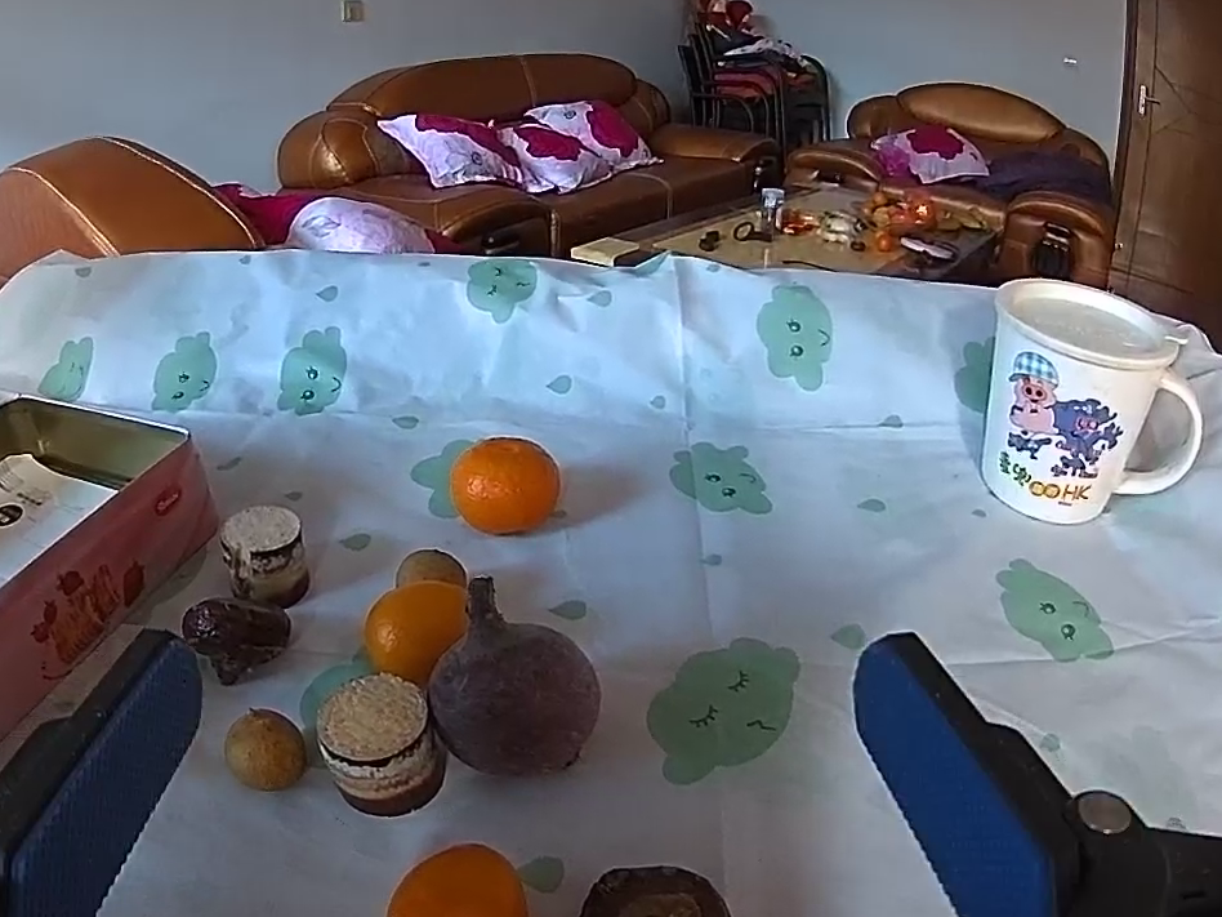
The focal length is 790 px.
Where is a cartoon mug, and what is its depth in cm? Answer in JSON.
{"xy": [1084, 363], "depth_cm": 27.7}
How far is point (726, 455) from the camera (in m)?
0.389
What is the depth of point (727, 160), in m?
3.310
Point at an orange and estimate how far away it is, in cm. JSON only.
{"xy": [454, 916], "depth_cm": 15.4}
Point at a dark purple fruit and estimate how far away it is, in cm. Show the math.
Position in the image: (512, 694)
Edges: (441, 657), (597, 719)
Size in the image = sqrt((597 - 441)^2 + (719 - 657)^2) = 168 px
True size: about 4.7 cm
Depth = focal length * true size / size in the image = 790 * 4.7 / 168 = 22.1 cm
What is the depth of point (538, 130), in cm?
283.9
